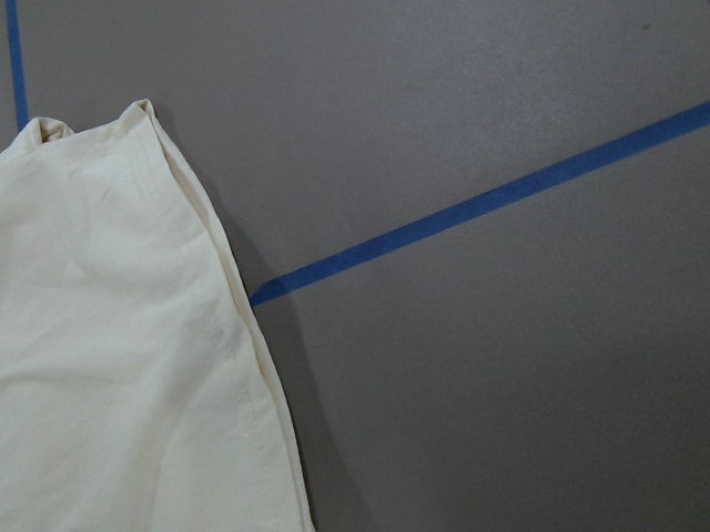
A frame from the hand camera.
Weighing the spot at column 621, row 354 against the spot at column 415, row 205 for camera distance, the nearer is the spot at column 621, row 354.
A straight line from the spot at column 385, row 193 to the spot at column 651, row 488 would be 18 centimetres long.
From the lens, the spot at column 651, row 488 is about 21 centimetres away.
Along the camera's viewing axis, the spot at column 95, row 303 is 29 centimetres out.
